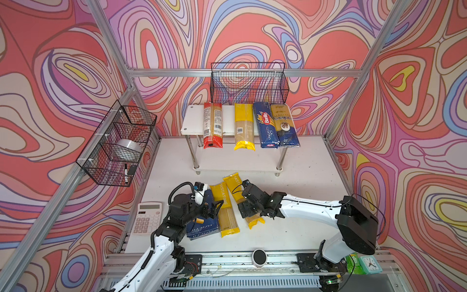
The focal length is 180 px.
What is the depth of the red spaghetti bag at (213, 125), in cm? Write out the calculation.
Opposite edges: (203, 125), (223, 125)
Physical size: about 8.7 cm
Apparent size = 223 - 203 = 20 px
Depth = focal length * physical size / apparent size = 180 * 8.7 / 20 = 78.3 cm
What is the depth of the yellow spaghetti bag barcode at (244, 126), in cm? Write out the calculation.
Opposite edges: (234, 126), (254, 126)
Physical size: about 8.2 cm
Apparent size = 254 - 234 = 20 px
Depth = focal length * physical size / apparent size = 180 * 8.2 / 20 = 73.8 cm
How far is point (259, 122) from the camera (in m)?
0.76
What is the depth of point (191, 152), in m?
0.88
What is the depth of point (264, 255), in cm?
72.7
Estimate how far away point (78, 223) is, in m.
0.63
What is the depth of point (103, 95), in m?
0.76
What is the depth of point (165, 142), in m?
1.25
